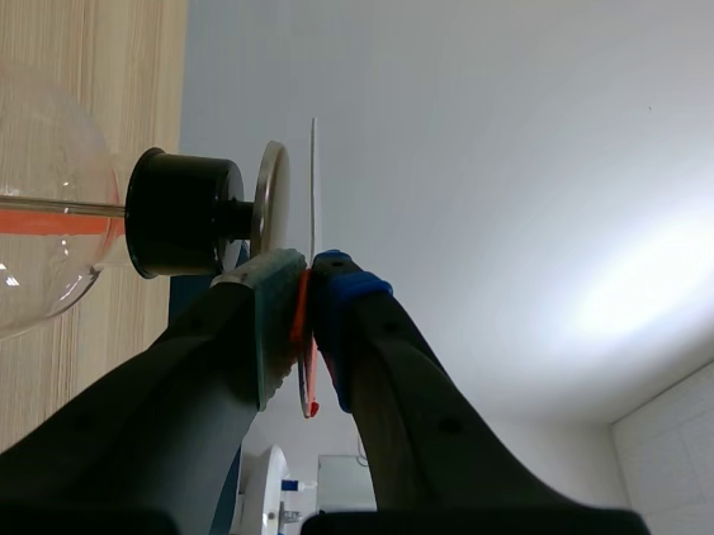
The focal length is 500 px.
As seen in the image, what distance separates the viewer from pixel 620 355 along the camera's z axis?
2.096 m

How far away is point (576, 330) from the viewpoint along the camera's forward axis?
1.927 meters

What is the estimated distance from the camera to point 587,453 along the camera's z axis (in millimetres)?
2729

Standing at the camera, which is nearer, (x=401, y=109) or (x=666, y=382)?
(x=401, y=109)

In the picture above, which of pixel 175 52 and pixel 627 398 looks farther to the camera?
pixel 627 398

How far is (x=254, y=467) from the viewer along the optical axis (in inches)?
90.21

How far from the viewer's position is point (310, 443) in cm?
268.0

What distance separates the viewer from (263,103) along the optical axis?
1.053 metres

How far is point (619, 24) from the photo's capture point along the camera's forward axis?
0.931m

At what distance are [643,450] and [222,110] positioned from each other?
102.61 inches

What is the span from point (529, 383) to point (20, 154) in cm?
248.3

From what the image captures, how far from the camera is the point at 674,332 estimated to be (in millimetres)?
1925

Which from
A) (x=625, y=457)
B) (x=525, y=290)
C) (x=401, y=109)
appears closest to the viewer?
(x=401, y=109)

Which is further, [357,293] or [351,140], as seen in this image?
[351,140]

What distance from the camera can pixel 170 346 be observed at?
0.266 ft

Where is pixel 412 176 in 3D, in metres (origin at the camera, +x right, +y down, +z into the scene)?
(0.140, -0.228, 1.248)

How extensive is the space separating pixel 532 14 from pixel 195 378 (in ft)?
3.377

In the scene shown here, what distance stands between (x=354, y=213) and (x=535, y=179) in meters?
0.481

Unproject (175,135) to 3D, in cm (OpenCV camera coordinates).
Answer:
(-18.5, -13.5, 50.2)

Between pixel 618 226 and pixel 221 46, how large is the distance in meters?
1.158

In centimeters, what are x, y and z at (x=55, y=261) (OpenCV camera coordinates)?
(-8.4, -0.2, 13.7)

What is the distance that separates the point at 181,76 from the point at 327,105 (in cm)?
59.1

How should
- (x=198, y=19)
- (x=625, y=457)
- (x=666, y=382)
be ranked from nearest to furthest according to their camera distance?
(x=198, y=19) → (x=666, y=382) → (x=625, y=457)
